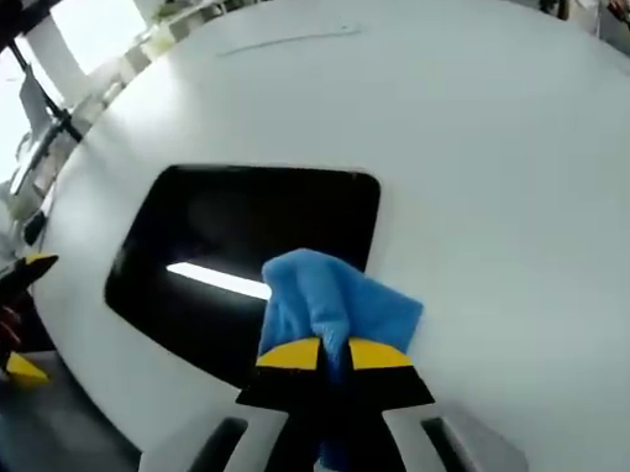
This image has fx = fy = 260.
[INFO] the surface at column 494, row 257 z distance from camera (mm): 134
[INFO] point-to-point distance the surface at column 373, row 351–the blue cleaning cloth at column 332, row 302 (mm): 31
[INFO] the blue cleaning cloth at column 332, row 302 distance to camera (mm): 117
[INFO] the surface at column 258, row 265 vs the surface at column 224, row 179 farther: surface at column 224, row 179
